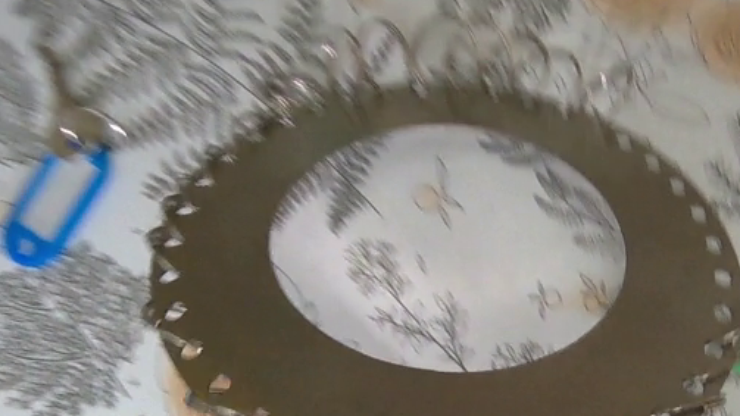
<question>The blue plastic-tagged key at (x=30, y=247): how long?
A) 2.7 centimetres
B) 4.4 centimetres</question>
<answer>B</answer>
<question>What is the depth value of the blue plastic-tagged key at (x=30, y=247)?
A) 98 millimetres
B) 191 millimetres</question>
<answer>B</answer>
